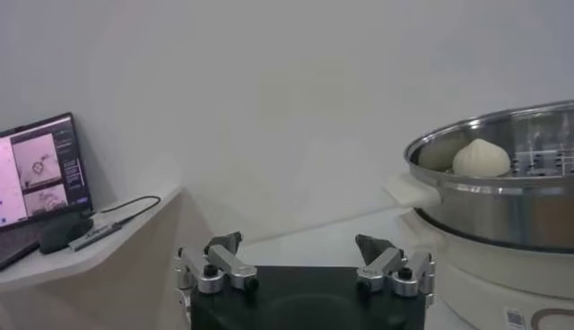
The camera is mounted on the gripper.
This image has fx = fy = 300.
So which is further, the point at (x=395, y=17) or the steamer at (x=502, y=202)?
the point at (x=395, y=17)
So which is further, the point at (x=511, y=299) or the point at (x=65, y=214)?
the point at (x=65, y=214)
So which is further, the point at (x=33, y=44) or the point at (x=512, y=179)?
the point at (x=33, y=44)
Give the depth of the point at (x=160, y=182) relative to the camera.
approximately 777 millimeters
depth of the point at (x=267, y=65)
approximately 693 millimeters
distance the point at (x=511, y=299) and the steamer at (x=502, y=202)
approximately 121 millimeters
